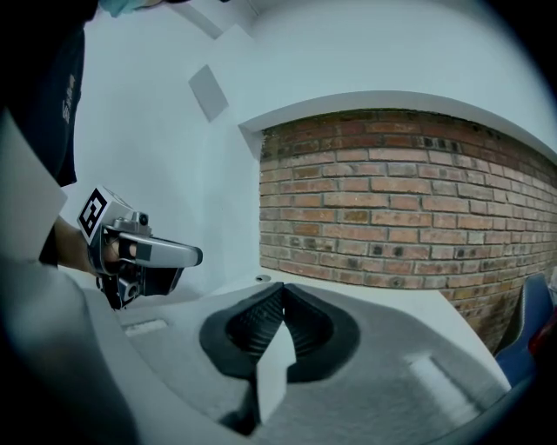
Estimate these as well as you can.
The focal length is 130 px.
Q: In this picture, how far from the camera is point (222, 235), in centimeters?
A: 48.0 centimeters.
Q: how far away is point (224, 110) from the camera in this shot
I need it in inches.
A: 17.9 inches.
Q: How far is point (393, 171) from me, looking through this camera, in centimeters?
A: 37.1 centimeters.
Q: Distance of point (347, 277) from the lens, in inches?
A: 18.1 inches.
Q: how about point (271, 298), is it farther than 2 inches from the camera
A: Yes.
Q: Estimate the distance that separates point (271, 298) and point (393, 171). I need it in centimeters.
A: 55.1 centimeters.
